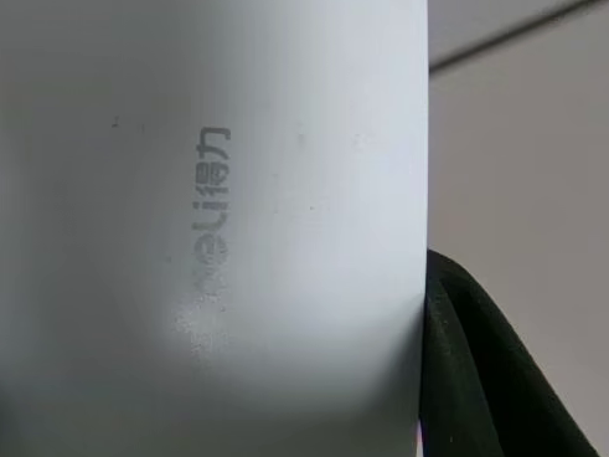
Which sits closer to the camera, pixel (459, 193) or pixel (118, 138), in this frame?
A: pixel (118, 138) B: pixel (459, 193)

A

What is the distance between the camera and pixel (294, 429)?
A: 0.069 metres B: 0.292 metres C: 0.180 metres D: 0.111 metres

D

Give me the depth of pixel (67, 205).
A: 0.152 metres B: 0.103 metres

B

